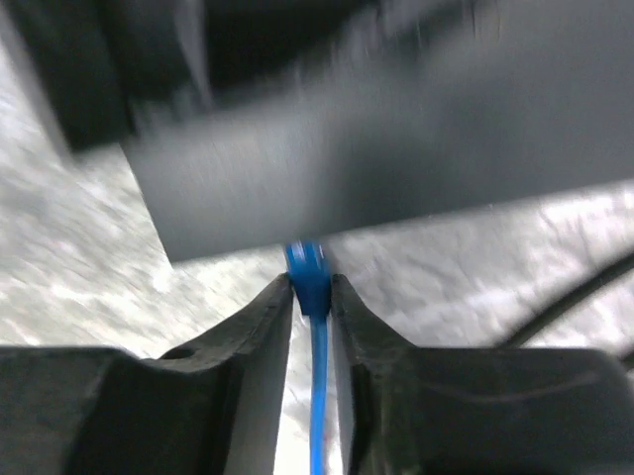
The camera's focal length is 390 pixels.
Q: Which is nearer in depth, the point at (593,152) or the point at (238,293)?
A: point at (593,152)
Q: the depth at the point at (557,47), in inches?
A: 3.5
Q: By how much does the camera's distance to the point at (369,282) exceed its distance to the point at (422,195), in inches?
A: 1.6
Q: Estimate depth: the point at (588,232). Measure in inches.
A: 5.1
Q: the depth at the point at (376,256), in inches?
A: 5.7
